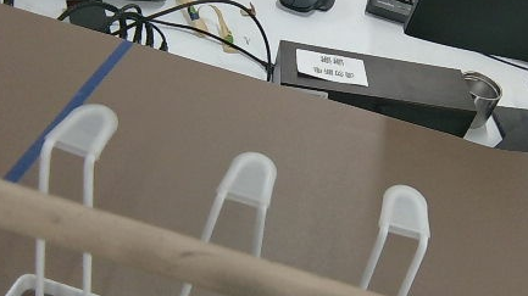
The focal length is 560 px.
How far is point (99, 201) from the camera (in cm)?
37.9
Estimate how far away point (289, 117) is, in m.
0.49
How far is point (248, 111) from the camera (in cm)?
48.5
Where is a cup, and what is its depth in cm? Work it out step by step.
Position in the image: (484, 90)
Edges: (481, 75), (486, 120)
Size in the image = √((486 − 481)² + (120 − 75)²) = 45 px
Real size ≈ 6.0 cm
Distance = focal length × real size / size in the image = 560 × 6.0 / 45 = 74.7 cm
